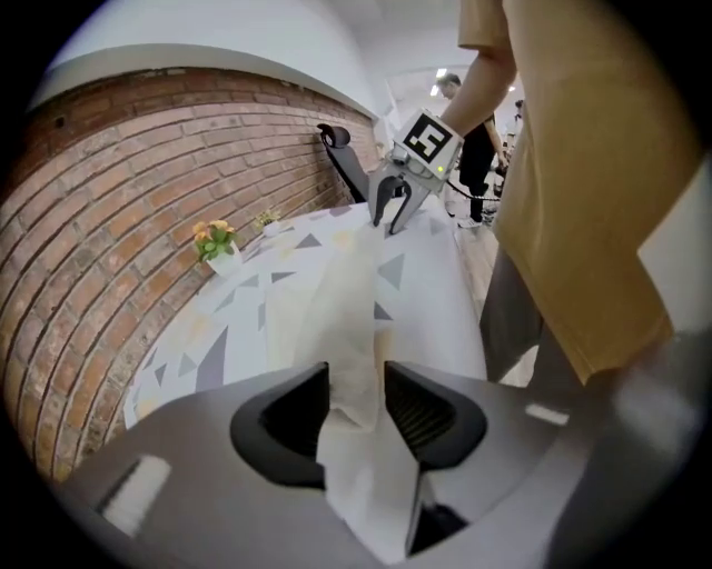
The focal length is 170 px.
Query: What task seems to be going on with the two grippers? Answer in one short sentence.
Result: Two grippers seem to be handling a pale, thin cloth-like sheet on a table, perhaps to spread or fold it.
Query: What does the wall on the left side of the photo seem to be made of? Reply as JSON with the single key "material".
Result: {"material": "brick"}
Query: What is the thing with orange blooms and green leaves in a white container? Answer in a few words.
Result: A small potted flower plant
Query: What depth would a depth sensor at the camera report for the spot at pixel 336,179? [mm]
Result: 1084 mm.
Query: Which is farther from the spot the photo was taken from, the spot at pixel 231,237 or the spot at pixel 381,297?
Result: The spot at pixel 231,237.
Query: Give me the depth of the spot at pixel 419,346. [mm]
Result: 137 mm.
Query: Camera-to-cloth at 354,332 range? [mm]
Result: 151 mm.
